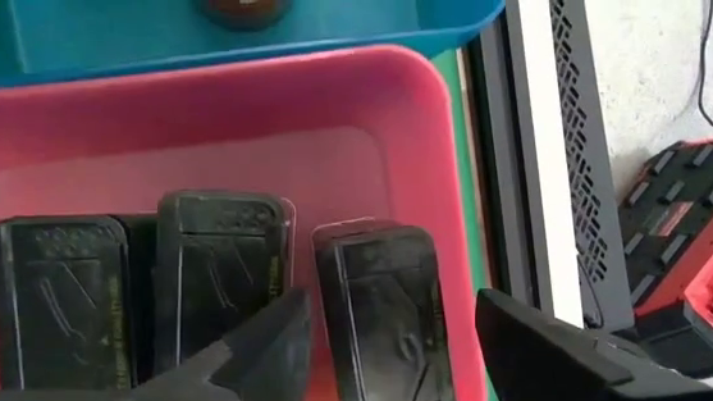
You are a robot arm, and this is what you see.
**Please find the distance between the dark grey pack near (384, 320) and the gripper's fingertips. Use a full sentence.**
The dark grey pack near (384, 320) sits 0.5 cm from the gripper's fingertips.

